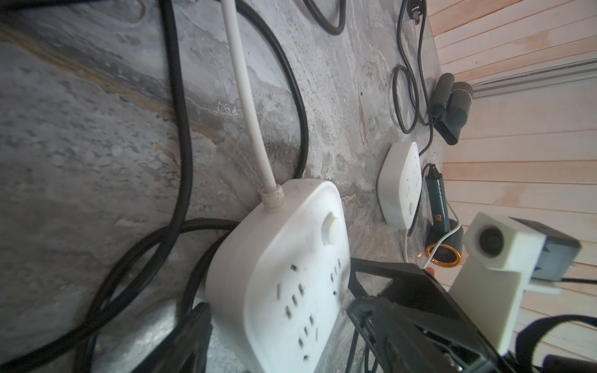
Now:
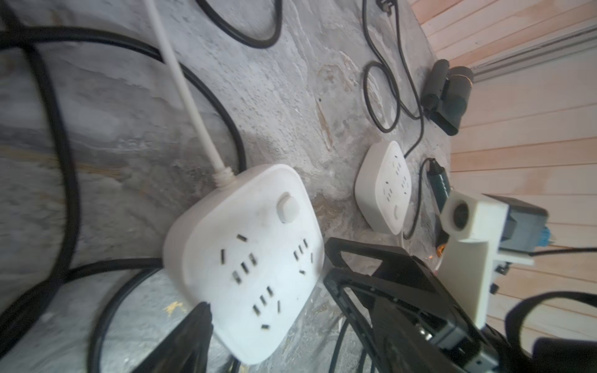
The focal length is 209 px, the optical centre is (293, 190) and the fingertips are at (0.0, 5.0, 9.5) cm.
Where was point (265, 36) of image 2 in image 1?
[334, 23]
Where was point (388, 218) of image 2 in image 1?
[405, 213]
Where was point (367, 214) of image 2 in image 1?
[385, 208]
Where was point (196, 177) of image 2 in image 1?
[270, 150]
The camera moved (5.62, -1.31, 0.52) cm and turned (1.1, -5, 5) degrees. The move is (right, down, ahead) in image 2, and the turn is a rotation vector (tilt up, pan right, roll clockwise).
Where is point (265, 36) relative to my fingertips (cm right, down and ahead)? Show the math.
In image 1: (334, 23)
Lens distortion: small
Corrected for the turn = (334, 23) rotated by (-1.1, 5, -5) degrees = (338, 23)
Parallax in x = 338 - 265 = 73 px
Pixels from centre = 338 - 293 = 45 px
Depth = (focal length · move right - pixels from centre · move ahead) / parallax = (209 · 5.62 - 45 · 0.52) / 73 = (1174.58 - 23.4) / 73 = 1151.18 / 73 = 15.8 cm
Right of the camera ≈ -2.1 cm
Down from the camera ≈ -10.9 cm
From the fingertips = (right, down, depth) - fingertips = (-2.1, -10.9, 15.8) - (0.0, 5.0, 9.5) = (-2.1, -15.9, 6.3) cm
Is that point where the fingertips would close? no
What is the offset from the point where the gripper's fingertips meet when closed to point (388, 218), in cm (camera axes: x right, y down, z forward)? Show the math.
In image 1: (405, 213)
Lens distortion: small
Corrected for the turn = (405, 213) rotated by (-1.1, 5, -5) degrees = (432, 207)
Parallax in x = 432 - 388 = 44 px
Pixels from centre = 432 - 293 = 139 px
Depth = (focal length · move right - pixels from centre · move ahead) / parallax = (209 · 5.62 - 139 · 0.52) / 44 = (1174.58 - 72.28) / 44 = 1102.3 / 44 = 25.1 cm
Right of the camera ≈ 11.4 cm
Down from the camera ≈ 3.1 cm
From the fingertips = (right, down, depth) - fingertips = (11.4, 3.1, 25.1) - (0.0, 5.0, 9.5) = (11.4, -1.9, 15.6) cm
Is that point where the fingertips would close? no
